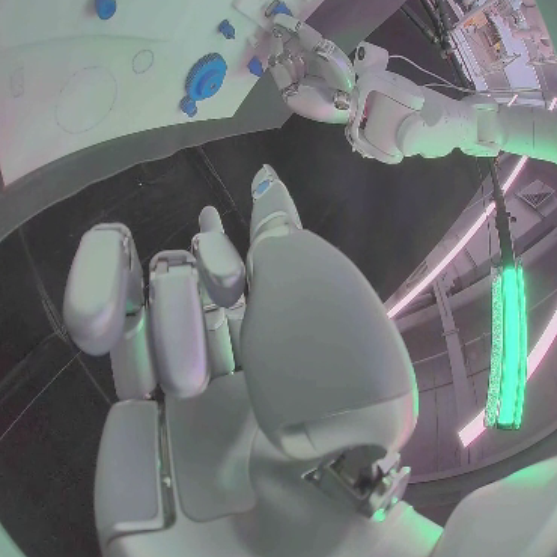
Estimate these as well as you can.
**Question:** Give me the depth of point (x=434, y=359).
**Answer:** Roughly 2215 millimetres

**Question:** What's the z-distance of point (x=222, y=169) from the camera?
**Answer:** Roughly 925 millimetres

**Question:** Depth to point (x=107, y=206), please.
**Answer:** Roughly 573 millimetres

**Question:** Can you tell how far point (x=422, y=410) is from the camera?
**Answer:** Roughly 2197 millimetres

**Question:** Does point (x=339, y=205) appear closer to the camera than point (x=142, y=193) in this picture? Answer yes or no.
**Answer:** No

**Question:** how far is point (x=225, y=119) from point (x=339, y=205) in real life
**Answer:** Roughly 802 millimetres

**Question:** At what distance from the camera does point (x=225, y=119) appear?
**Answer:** Roughly 361 millimetres

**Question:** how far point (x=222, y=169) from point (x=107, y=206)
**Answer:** Roughly 556 millimetres

